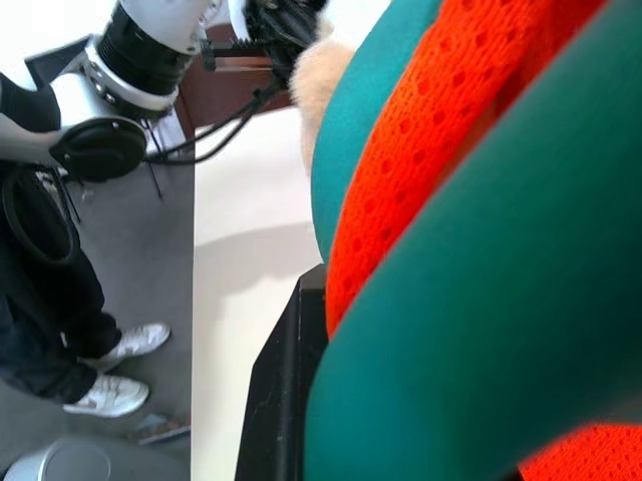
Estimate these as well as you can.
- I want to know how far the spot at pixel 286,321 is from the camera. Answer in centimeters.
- 7.3 centimeters
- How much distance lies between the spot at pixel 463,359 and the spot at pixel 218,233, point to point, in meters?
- 0.397 meters
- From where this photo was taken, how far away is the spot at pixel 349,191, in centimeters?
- 6.2 centimeters
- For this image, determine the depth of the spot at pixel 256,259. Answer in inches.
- 15.2 inches
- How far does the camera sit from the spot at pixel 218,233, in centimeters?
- 42.7 centimeters
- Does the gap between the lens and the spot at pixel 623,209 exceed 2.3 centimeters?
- yes
